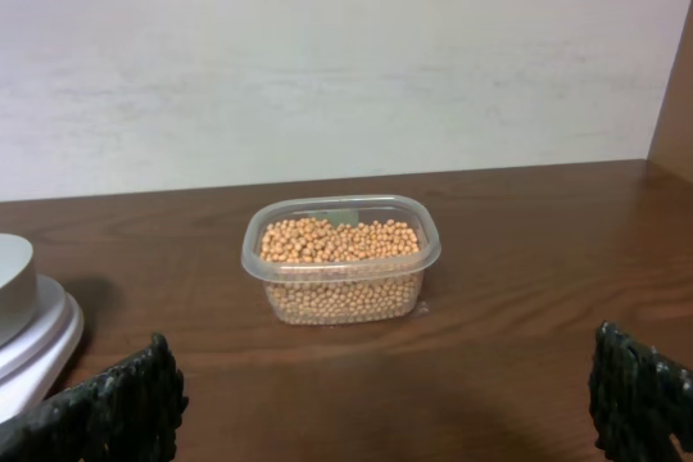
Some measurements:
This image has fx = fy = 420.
Operator: To slide the white scale at (13, 376) to the nearest side edge of the photo, which way should it move, right or left?
Robot: left
Operator: Which way, right or left, should the robot turn its wrist to bring the bowl at (1, 267) to the middle of the picture?
Robot: left
Operator: In standard image coordinates, is the x value of the bowl at (1, 267) greater than half the image width?
Robot: no
